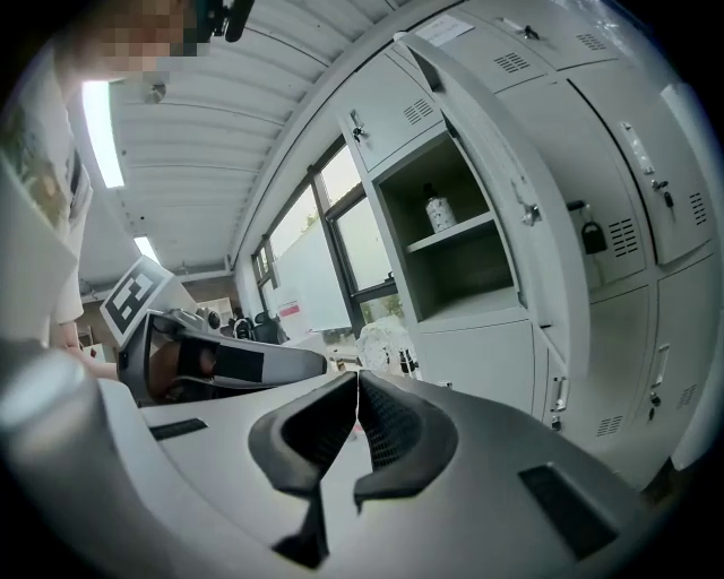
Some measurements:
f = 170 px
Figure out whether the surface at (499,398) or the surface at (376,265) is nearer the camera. surface at (499,398)
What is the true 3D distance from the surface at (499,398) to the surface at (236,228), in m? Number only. 3.82
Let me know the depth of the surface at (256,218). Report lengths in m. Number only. 2.29
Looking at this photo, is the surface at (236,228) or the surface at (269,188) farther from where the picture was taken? surface at (236,228)
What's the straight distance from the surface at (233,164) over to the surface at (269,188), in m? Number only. 0.53
